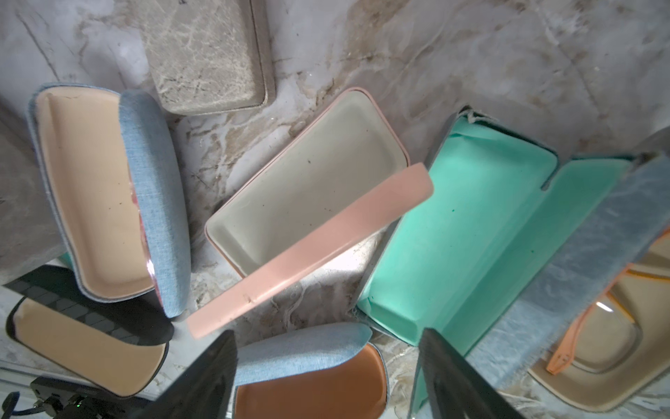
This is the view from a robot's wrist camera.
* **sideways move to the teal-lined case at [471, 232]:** right by 4.0 in
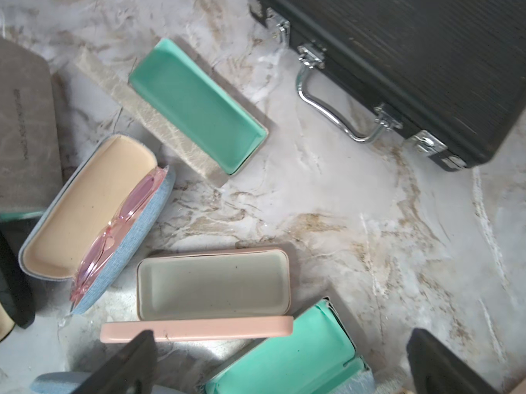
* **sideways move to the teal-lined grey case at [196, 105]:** left by 4.2 in
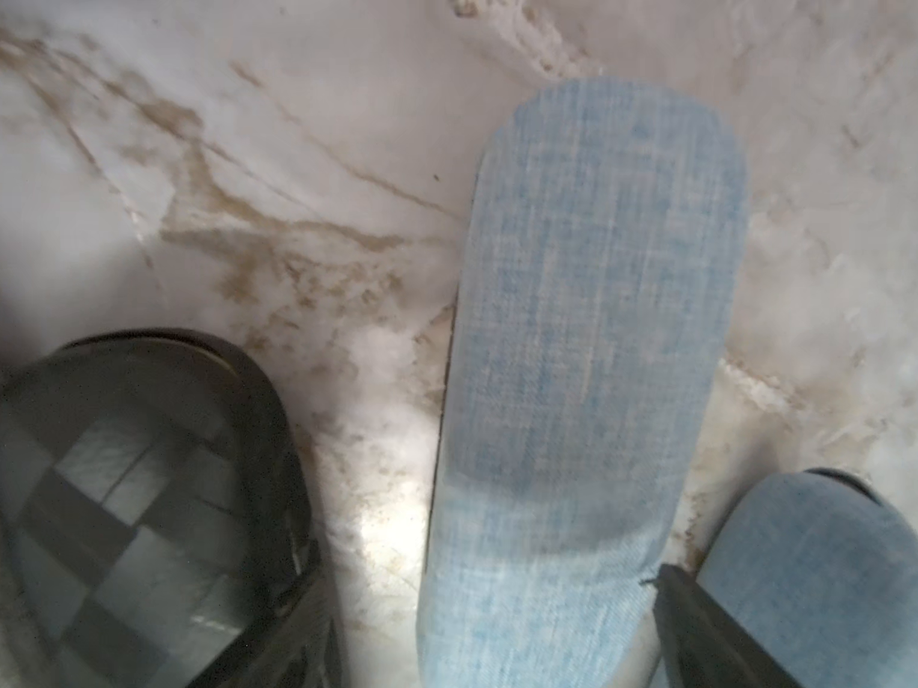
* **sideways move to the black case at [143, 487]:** left by 3.0 in
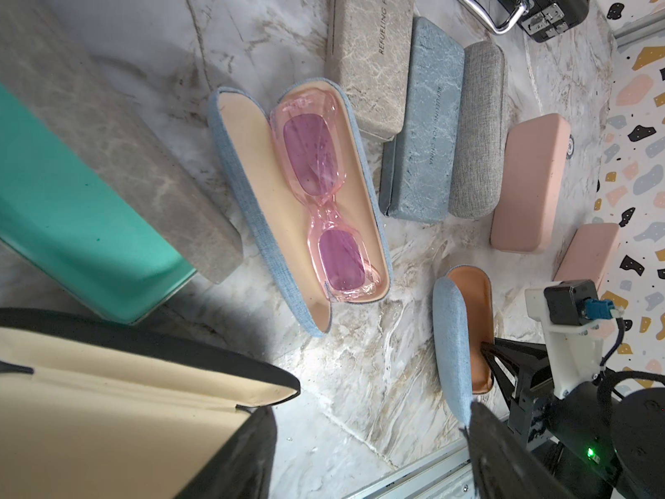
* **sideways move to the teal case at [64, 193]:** left by 6.4 in
